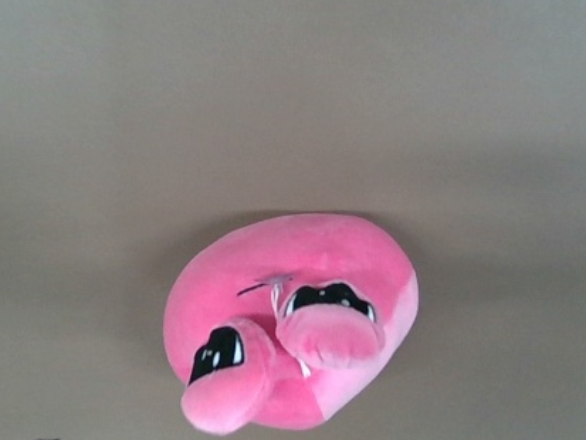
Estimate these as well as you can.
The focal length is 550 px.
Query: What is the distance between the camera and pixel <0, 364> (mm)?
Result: 479
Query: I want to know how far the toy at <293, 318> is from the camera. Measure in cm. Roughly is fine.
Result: 28
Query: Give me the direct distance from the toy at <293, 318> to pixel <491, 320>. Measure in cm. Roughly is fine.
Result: 27
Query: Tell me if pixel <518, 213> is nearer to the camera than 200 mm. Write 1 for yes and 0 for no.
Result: 0
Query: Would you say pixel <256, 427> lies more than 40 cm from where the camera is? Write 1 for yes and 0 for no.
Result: 1
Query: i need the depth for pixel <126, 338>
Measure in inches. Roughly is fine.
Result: 19
